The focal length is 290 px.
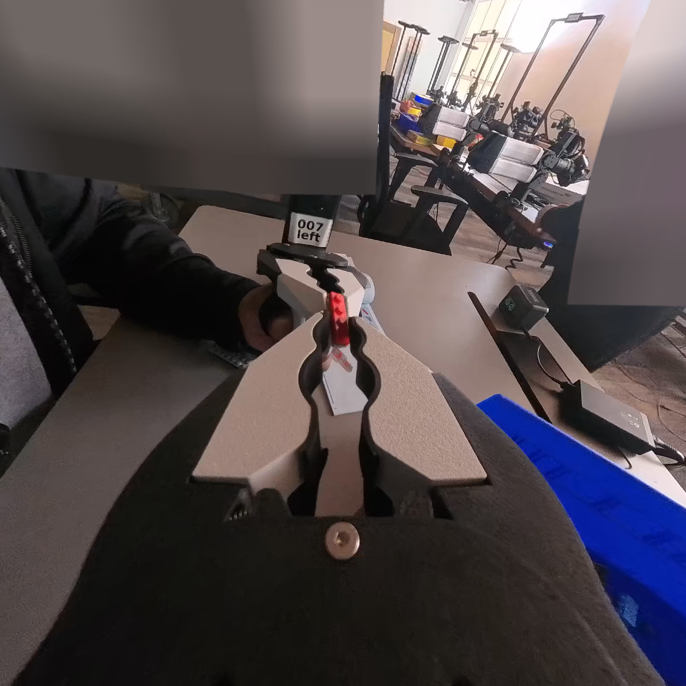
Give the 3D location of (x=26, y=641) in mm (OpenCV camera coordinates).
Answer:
(-197, 186, 179)

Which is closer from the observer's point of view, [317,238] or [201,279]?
[317,238]

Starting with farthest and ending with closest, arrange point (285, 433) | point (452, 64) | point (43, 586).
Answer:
point (452, 64)
point (43, 586)
point (285, 433)

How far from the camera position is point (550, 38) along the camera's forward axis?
3467 mm

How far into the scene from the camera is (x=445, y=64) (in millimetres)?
4948

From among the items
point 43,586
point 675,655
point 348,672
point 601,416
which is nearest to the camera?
point 348,672

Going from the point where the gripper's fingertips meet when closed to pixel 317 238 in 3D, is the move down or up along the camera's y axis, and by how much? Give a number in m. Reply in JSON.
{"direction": "up", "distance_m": 0.089}

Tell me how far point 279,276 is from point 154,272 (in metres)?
0.231

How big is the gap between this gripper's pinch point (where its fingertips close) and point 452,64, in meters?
6.994

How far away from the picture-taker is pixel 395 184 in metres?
1.730

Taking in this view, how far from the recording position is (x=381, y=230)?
141.3 centimetres

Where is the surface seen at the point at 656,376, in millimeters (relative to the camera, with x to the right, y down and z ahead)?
(2378, 253, 2181)

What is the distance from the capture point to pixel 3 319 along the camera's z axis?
0.724 feet

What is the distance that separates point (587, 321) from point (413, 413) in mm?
1228

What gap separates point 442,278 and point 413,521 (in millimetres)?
643

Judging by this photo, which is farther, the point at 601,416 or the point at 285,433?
the point at 601,416

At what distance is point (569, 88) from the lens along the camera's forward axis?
11.922 ft

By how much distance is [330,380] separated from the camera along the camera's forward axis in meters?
0.372

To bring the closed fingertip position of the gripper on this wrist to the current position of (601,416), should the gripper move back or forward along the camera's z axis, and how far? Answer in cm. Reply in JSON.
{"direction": "forward", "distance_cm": 26.0}

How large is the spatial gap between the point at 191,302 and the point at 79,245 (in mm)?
138

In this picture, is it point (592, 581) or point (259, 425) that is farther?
point (259, 425)

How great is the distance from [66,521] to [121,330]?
208 mm

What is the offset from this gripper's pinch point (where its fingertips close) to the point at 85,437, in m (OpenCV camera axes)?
(-0.234, 0.101, 0.110)

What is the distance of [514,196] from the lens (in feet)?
3.957

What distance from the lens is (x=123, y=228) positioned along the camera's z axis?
33.8cm

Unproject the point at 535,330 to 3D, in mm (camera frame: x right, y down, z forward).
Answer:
(391, -25, 583)

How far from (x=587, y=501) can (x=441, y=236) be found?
1.549 metres
